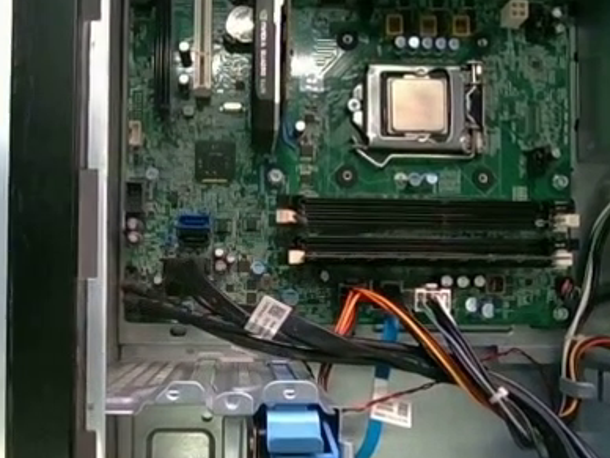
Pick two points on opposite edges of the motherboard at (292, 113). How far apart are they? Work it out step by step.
Actual span ≈ 24.2 cm
Opposite edges: (128, 113), (571, 113)
Apparent span = 571 - 128 = 443 px
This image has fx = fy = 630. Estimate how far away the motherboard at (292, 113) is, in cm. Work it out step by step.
Depth = focal length × actual span / apparent span = 630 × 24.2 / 443 = 34.4 cm
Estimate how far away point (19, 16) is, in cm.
17.5
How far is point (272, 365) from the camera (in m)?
0.270
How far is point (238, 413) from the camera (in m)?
0.192
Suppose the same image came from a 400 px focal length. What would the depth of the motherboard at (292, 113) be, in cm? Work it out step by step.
Depth = focal length × actual span / apparent span = 400 × 24.2 / 443 = 21.9 cm
